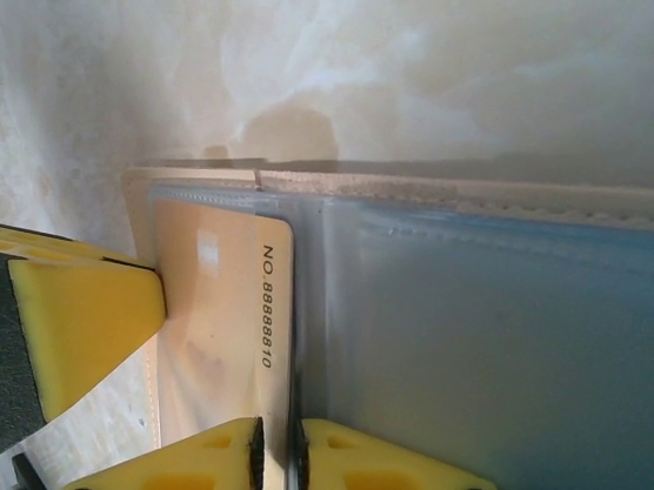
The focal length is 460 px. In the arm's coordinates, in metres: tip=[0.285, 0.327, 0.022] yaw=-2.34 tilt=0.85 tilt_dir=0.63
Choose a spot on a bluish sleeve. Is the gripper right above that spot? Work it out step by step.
Bluish sleeve: pixel (465, 331)
Where the gripper would land: (285, 437)
Gap right in the picture: about 0.031 m
Gap up in the picture: about 0.033 m
Picture right, in the arm's axes = (cos(yaw), sin(yaw)) = (cos(-2.34), sin(-2.34)) = (-0.696, -0.718)
Picture up, in the arm's axes = (-sin(yaw), cos(yaw)) = (0.718, -0.696)
Move = gap right * picture right + gap up * picture up = 0.031 * (-0.696, -0.718) + 0.033 * (0.718, -0.696) = (0.002, -0.045) m
Target = tip + move = (0.285, 0.327) + (0.002, -0.045) = (0.287, 0.282) m
Distance to move = sqrt(0.002^2 + (-0.045)^2) = 0.045 m
Lined up (within 0.02 m)? 0.045 >= 0.02, so no
